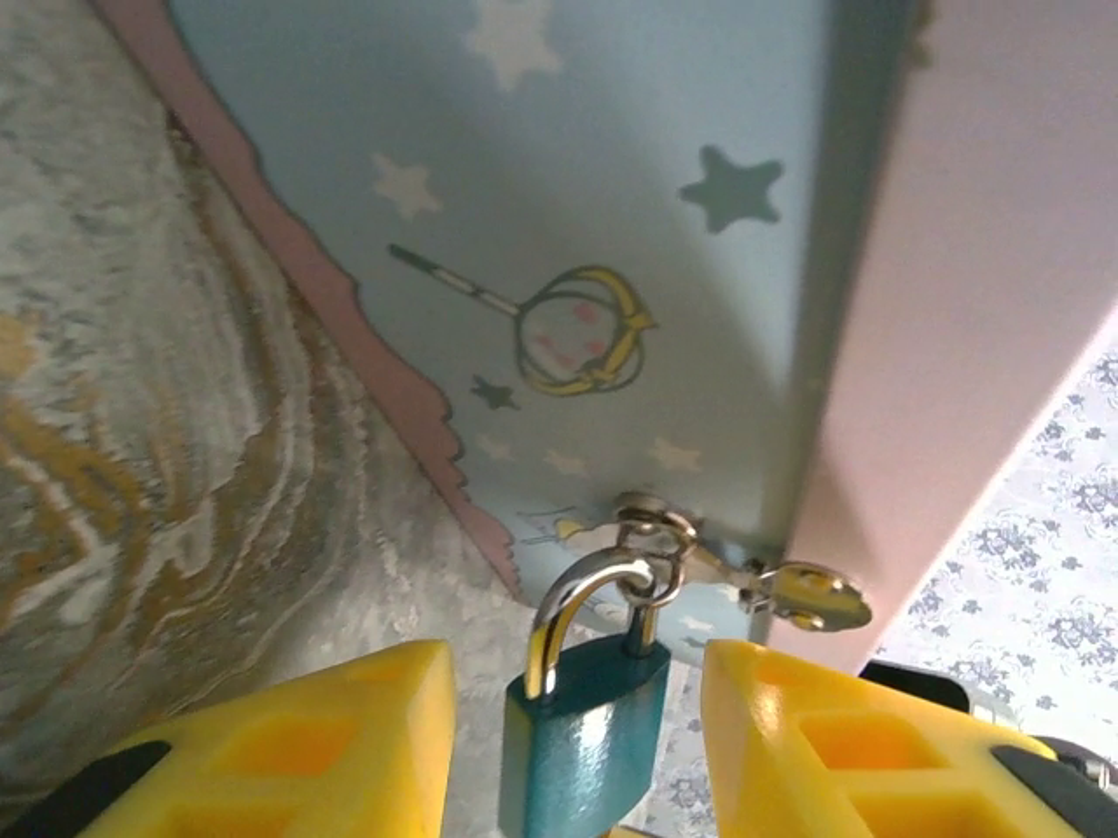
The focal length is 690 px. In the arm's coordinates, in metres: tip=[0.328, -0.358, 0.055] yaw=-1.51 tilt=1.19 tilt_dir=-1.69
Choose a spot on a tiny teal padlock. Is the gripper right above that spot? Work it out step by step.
Tiny teal padlock: pixel (580, 735)
Where the gripper would land: (577, 677)
Error right in the picture ≈ -0.007 m
Error up in the picture ≈ -0.001 m
Picture right, in the arm's axes = (cos(yaw), sin(yaw)) = (cos(-1.51), sin(-1.51)) = (0.061, -0.998)
Picture up, in the arm's axes = (-sin(yaw), cos(yaw)) = (0.998, 0.061)
Move = error right * picture right + error up * picture up = -0.007 * (0.061, -0.998) + (-0.001) * (0.998, 0.061) = (-0.001, 0.007) m
Target = tip + move = (0.328, -0.358) + (-0.001, 0.007) = (0.327, -0.351) m
Distance to move = sqrt((-0.001)^2 + 0.007^2) = 0.007 m
Lined up (within 0.02 m)? 0.007 < 0.02, so yes
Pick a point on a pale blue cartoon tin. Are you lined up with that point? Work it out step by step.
Pale blue cartoon tin: pixel (577, 229)
Where the gripper would land: (577, 677)
Error right in the picture ≈ 0.002 m
Error up in the picture ≈ 0.062 m
Picture right, in the arm's axes = (cos(yaw), sin(yaw)) = (cos(-1.51), sin(-1.51)) = (0.061, -0.998)
Picture up, in the arm's axes = (-sin(yaw), cos(yaw)) = (0.998, 0.061)
Move = error right * picture right + error up * picture up = 0.002 * (0.061, -0.998) + 0.062 * (0.998, 0.061) = (0.062, 0.002) m
Target = tip + move = (0.328, -0.358) + (0.062, 0.002) = (0.390, -0.356) m
Distance to move = sqrt(0.062^2 + 0.002^2) = 0.062 m
Lined up (within 0.02 m)? 0.062 >= 0.02, so no
